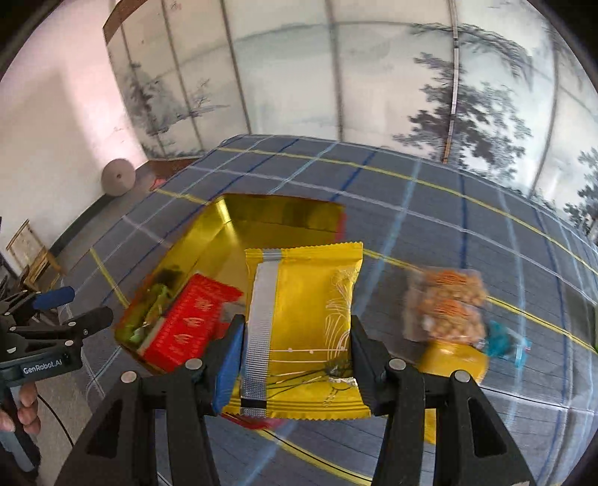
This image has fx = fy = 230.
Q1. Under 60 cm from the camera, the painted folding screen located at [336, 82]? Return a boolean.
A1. False

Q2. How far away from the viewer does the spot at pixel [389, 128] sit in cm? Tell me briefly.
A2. Roughly 79.8 cm from the viewpoint.

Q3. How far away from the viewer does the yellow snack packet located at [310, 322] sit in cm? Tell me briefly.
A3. Approximately 10.5 cm.

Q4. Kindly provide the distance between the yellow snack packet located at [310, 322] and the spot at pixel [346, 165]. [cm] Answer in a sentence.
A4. The distance is about 39.7 cm.

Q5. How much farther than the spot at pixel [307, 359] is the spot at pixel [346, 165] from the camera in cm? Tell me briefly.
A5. By about 32.9 cm.

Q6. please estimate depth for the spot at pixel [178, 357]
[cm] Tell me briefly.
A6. Estimated at 17.0 cm.

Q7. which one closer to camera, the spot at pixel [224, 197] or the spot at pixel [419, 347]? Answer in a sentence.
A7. The spot at pixel [419, 347] is in front.

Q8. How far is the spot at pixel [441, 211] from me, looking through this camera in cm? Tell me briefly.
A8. 30.2 cm from the camera.

